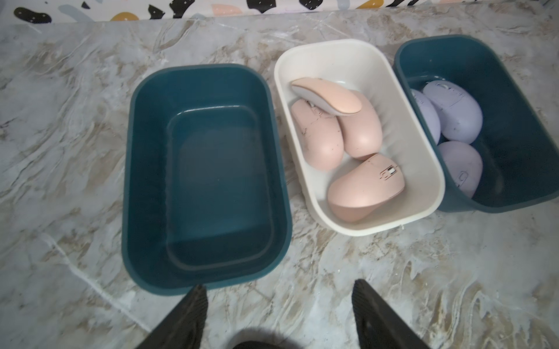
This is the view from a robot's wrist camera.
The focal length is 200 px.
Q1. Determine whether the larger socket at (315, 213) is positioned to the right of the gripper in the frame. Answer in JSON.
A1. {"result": null}

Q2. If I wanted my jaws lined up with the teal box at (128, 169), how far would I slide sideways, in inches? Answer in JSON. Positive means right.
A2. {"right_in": -6.0}

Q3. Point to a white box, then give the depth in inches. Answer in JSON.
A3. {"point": [423, 144], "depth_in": 9.2}

